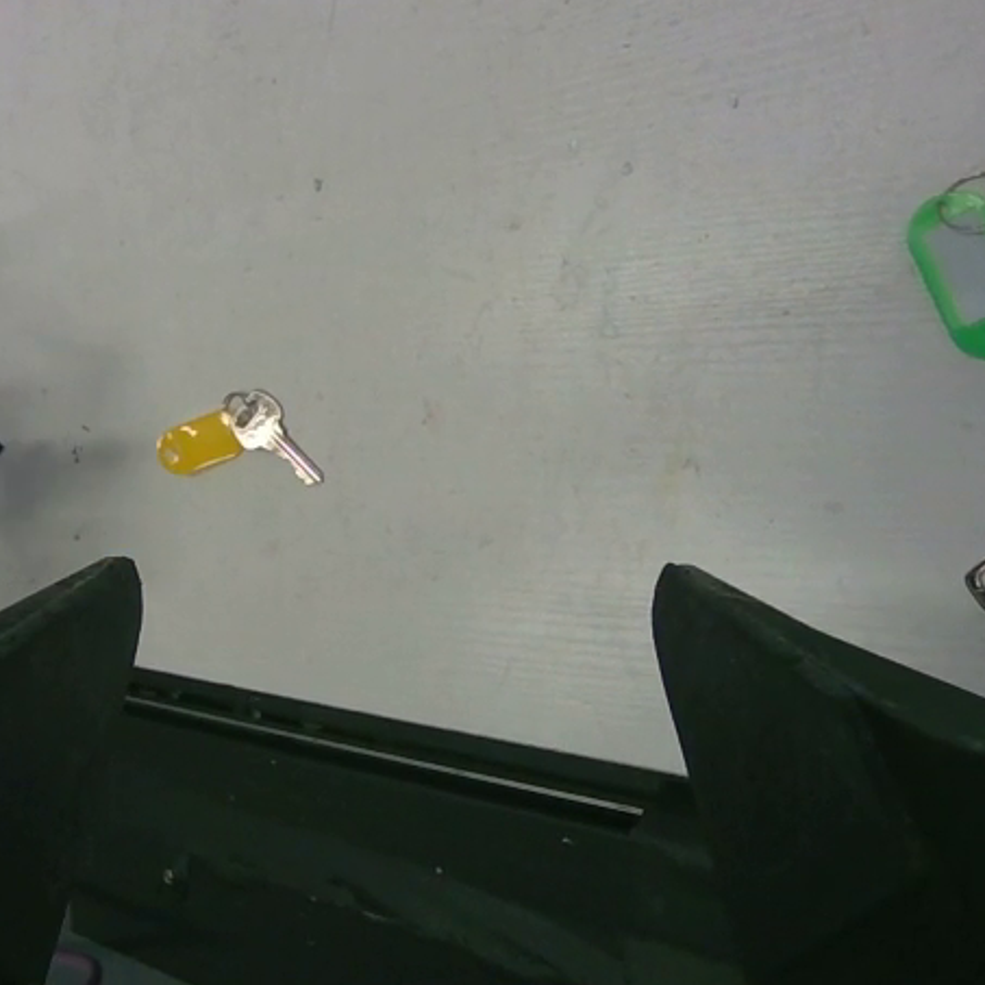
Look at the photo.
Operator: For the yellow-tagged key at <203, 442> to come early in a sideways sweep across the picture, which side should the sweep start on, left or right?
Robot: left
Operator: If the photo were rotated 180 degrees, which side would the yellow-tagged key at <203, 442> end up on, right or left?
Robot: right
